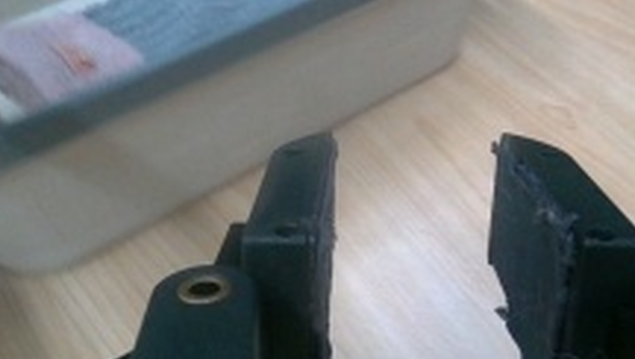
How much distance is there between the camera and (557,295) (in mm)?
78

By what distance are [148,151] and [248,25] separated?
0.203ft

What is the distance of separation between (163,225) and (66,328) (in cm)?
5.6

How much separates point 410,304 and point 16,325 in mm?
154

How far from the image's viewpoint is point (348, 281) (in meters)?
0.26

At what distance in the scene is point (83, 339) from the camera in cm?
25.1

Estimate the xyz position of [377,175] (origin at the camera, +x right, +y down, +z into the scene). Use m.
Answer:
(0.028, -0.002, 0.290)

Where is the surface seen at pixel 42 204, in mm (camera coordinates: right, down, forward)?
(-97, 9, 233)

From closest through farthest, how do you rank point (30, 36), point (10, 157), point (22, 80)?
point (10, 157) < point (22, 80) < point (30, 36)

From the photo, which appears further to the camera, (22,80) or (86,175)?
(22,80)

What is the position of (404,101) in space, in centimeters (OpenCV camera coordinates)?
(4.4, -3.9, 31.7)

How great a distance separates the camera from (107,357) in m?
0.25

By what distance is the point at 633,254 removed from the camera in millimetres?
73

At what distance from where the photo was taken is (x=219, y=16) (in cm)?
33.3

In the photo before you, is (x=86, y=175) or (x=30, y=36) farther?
(x=30, y=36)

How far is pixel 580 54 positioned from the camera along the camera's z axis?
0.33m

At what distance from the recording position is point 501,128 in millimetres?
303

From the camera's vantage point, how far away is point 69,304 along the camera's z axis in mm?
261

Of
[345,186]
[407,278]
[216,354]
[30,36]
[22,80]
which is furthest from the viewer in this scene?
[30,36]

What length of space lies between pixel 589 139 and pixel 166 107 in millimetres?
193

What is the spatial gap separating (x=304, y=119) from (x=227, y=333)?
22.6 centimetres

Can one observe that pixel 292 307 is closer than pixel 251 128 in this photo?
Yes

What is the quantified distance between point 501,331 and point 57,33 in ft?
0.89
